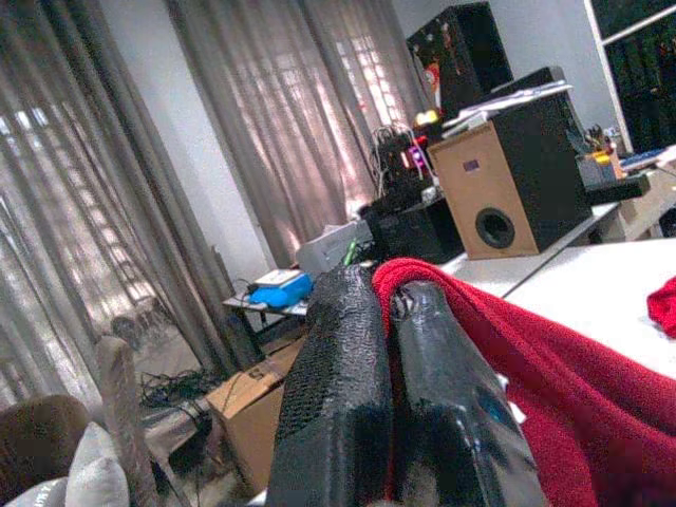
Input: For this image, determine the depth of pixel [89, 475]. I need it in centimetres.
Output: Estimated at 108.2 cm.
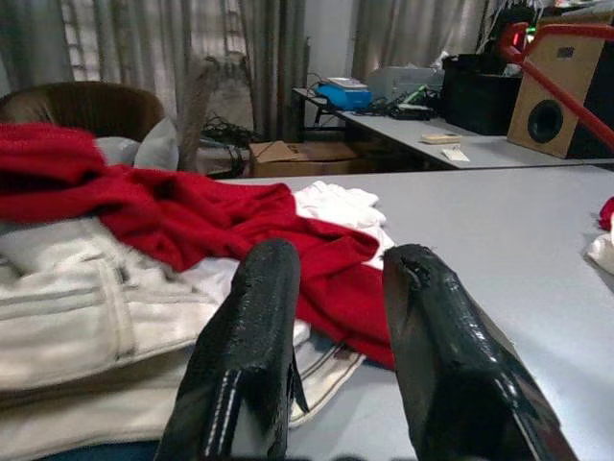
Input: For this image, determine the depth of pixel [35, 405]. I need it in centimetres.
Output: Estimated at 16.8 cm.
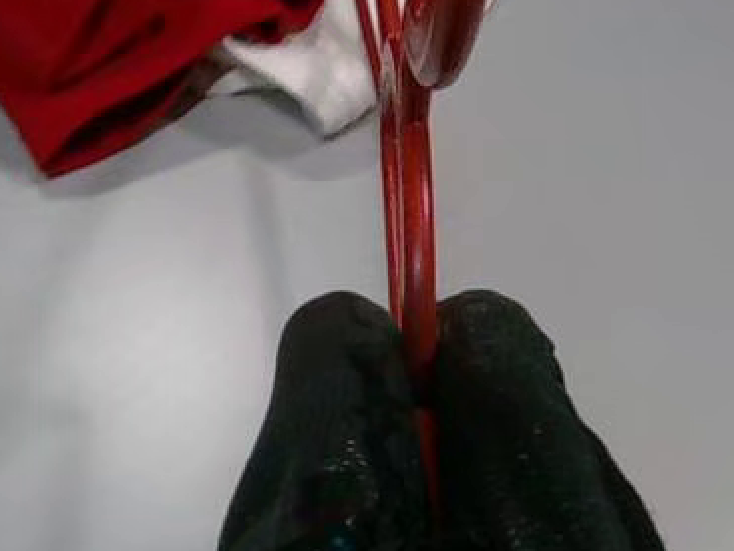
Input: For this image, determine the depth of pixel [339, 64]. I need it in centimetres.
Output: Estimated at 27.1 cm.
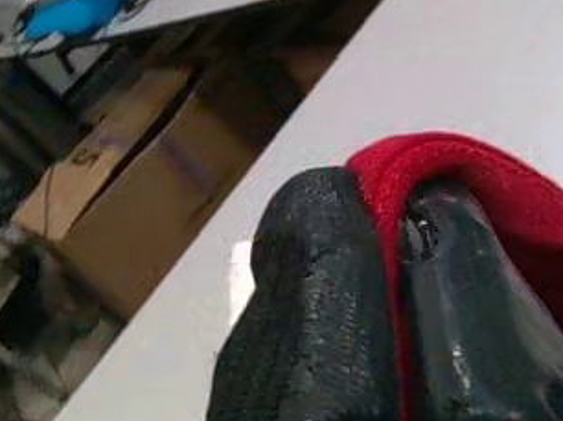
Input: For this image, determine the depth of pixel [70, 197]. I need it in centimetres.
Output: Estimated at 130.8 cm.
